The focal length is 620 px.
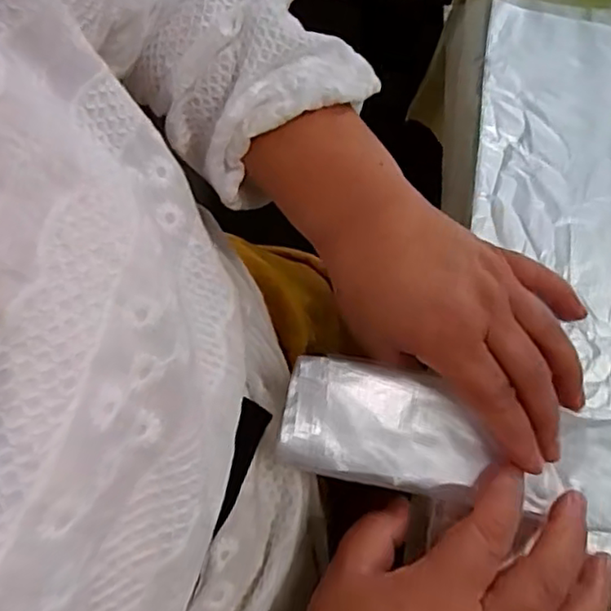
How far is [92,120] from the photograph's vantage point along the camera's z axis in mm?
259

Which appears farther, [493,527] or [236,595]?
[236,595]

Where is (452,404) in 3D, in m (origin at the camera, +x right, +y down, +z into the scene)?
(0.081, 0.052, 0.358)

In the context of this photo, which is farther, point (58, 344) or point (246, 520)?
point (246, 520)

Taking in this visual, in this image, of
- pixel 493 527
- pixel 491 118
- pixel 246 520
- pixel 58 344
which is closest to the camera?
pixel 58 344

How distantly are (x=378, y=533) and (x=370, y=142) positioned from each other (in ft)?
0.67

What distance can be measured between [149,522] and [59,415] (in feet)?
0.25

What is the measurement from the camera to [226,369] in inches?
12.57

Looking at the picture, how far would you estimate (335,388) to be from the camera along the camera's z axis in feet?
1.12

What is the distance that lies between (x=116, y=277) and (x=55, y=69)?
87mm

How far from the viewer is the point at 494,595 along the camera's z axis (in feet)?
1.00

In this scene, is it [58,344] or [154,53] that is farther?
[154,53]

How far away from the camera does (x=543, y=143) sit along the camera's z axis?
0.40 meters

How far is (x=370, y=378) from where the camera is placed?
0.35 m

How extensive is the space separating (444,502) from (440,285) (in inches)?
4.69

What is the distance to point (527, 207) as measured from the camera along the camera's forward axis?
1.271 feet

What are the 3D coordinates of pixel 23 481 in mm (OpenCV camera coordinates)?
(-89, 53, 211)

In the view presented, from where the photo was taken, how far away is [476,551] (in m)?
0.31

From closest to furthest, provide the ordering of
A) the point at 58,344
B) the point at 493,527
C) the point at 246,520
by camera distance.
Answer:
the point at 58,344 < the point at 493,527 < the point at 246,520

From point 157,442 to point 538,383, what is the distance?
196 millimetres

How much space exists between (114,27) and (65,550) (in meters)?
0.22

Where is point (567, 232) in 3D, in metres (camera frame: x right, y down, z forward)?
(0.164, -0.047, 0.384)

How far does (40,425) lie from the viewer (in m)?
0.22
